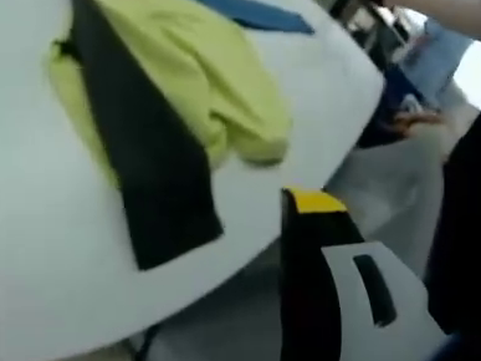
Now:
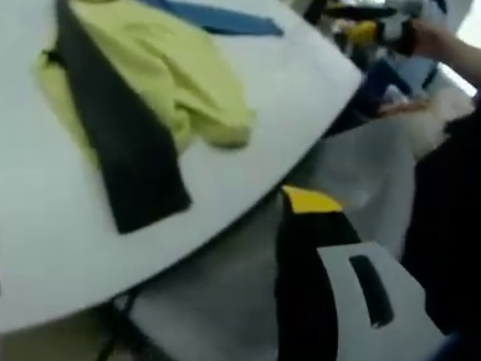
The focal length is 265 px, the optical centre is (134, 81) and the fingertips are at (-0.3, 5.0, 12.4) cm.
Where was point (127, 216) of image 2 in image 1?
[149, 249]
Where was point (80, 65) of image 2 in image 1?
[97, 60]
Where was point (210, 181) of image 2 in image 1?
[243, 204]
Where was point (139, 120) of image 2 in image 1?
[166, 130]
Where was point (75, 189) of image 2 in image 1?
[89, 210]
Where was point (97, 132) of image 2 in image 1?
[117, 146]
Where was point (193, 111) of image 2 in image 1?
[229, 122]
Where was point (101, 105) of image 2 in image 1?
[121, 111]
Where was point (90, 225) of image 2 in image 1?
[106, 257]
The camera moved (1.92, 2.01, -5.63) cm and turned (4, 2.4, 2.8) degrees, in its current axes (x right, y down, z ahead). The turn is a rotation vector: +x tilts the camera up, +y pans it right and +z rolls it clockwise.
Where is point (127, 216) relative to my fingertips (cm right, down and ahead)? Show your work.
In image 1: (149, 249)
Lens distortion: too large to triangulate
Estimated depth ≈ 23.5 cm
Right of the camera ≈ -0.6 cm
Down from the camera ≈ 13.2 cm
Offset = (right, down, depth) − fingertips = (-0.6, 13.2, 23.5) − (-0.3, 5.0, 12.4) = (-0.3, 8.2, 11.1) cm
Would closing now pinch that exact spot? no
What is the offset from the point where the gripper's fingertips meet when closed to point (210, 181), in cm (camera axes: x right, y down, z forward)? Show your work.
In image 1: (243, 204)
Lens distortion: too large to triangulate
Estimated depth ≈ 28.9 cm
Right of the camera ≈ 9.1 cm
Down from the camera ≈ 11.8 cm
Offset = (right, down, depth) − fingertips = (9.1, 11.8, 28.9) − (-0.3, 5.0, 12.4) = (9.4, 6.8, 16.5) cm
Would closing now pinch that exact spot? no
